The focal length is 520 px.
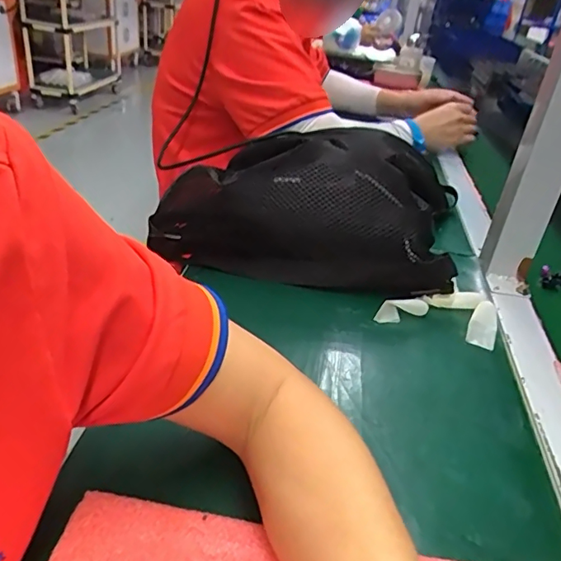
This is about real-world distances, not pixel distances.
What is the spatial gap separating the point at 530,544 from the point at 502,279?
303mm

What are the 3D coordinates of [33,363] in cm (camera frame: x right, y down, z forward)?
(-9.1, 3.1, 19.1)

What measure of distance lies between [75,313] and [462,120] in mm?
897

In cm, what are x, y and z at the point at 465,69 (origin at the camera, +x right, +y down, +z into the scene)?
(91.7, -104.4, 255.9)

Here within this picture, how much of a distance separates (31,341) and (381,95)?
3.881 ft

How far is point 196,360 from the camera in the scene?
24.5cm

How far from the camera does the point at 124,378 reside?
0.751ft

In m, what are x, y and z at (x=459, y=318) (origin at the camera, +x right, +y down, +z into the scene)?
(0.166, 0.035, 0.480)

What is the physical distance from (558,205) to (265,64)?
0.56 meters

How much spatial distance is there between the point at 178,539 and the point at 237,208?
1.028 ft

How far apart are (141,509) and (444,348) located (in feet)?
0.92

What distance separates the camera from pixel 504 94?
177.4 centimetres

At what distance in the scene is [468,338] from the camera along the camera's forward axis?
17.67 inches

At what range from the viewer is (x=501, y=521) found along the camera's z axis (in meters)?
0.29

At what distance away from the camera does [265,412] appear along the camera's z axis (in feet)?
0.89

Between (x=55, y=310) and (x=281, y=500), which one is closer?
(x=55, y=310)

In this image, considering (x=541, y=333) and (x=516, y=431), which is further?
(x=541, y=333)

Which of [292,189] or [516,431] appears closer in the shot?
[516,431]

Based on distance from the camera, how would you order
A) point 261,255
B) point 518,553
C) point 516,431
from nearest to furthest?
point 518,553 < point 516,431 < point 261,255

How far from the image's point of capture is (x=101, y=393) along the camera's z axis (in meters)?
0.23

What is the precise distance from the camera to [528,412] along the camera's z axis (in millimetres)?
377

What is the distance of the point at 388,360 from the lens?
424mm

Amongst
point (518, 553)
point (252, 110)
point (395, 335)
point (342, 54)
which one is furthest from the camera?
point (342, 54)
